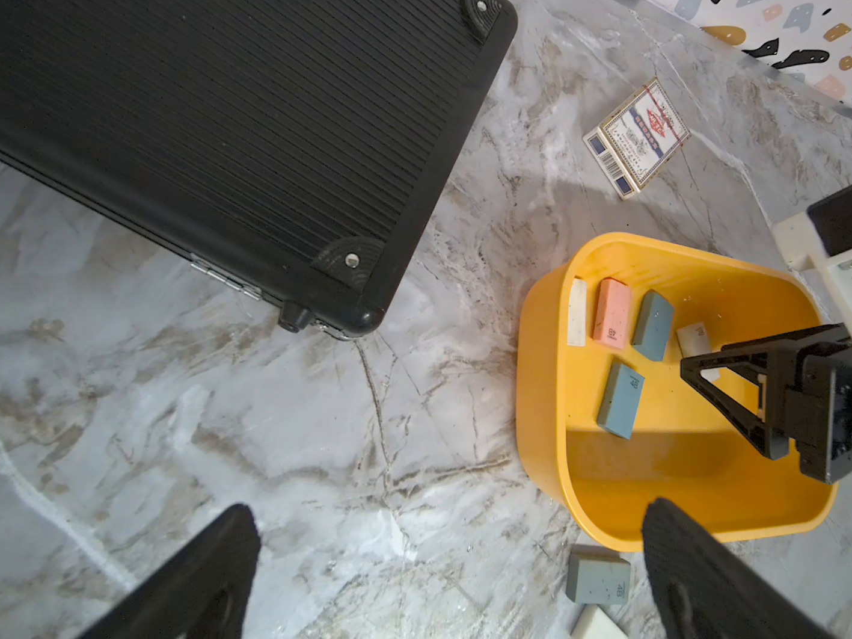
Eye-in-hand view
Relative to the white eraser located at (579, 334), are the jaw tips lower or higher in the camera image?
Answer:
lower
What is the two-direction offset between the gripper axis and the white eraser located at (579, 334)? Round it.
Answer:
9cm to the right, 7cm down
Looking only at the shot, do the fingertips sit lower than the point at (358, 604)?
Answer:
no
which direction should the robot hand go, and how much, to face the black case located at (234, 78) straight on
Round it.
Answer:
9cm to the left, 9cm up
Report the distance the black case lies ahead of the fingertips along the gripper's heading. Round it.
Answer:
about 13cm
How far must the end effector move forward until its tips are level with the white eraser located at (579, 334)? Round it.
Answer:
about 18cm
